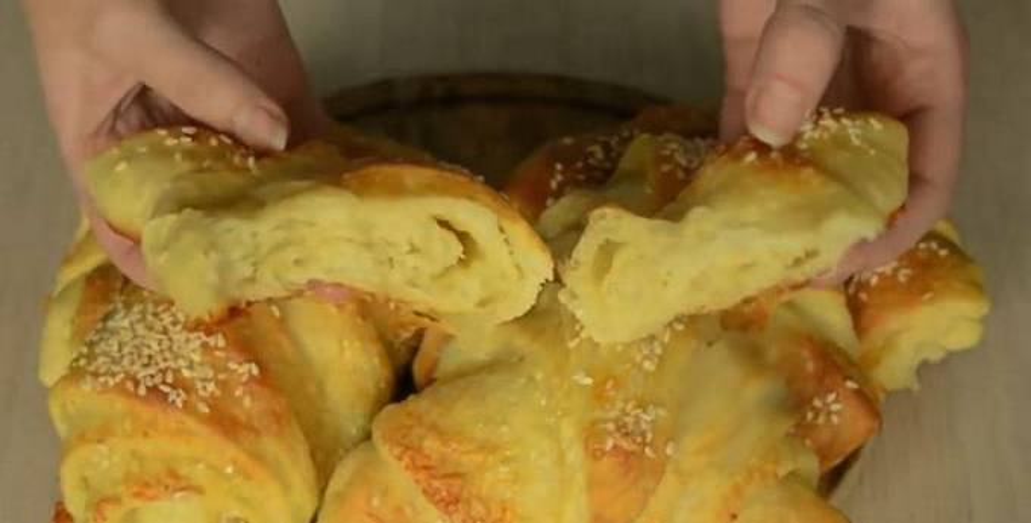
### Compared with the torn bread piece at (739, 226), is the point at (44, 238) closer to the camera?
no

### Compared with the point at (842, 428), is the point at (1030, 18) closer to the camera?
no

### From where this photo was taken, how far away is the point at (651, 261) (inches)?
roughly 31.1 inches

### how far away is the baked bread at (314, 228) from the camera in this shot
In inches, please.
roughly 30.7 inches

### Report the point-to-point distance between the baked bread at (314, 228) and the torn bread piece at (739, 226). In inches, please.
roughly 5.1 inches

